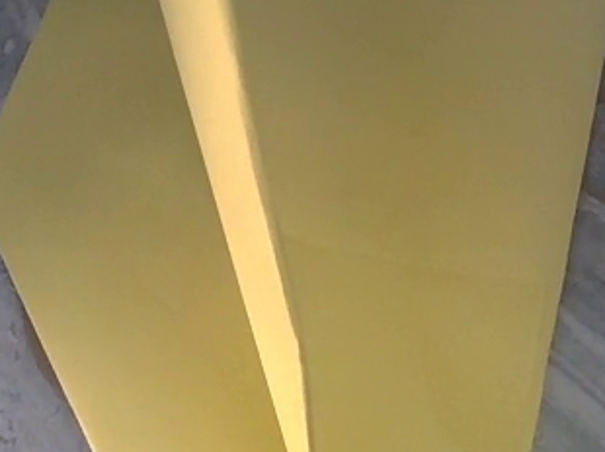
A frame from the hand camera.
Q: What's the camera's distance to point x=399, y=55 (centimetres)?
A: approximately 12.4 centimetres
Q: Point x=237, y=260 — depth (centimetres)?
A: approximately 12.2 centimetres
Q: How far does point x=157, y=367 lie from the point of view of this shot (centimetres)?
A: approximately 12.0 centimetres
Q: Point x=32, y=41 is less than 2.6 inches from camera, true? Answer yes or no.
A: no
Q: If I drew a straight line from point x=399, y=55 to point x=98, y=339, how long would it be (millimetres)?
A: approximately 67 millimetres
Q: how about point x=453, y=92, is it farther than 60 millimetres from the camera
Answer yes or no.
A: yes
